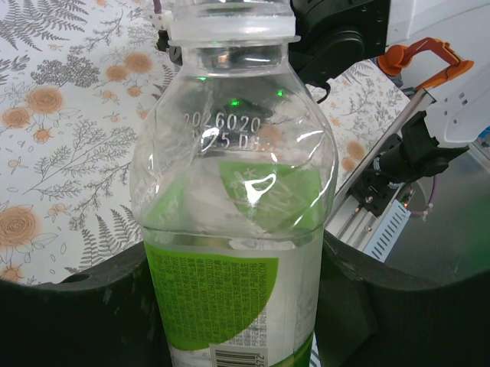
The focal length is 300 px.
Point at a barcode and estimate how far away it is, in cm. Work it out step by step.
Location: (227, 355)
Edge pixels: (211, 355), (266, 355)
Size in the image = 266 - 211 = 55 px
Physical size ≈ 1.5 cm
Distance from the camera = focal length * physical size / size in the image = 300 * 1.5 / 55 = 8.2 cm
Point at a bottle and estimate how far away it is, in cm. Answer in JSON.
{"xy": [233, 168], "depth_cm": 7.0}
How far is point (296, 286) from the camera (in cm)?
7.8
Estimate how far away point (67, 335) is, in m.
0.05
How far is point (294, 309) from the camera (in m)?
0.08
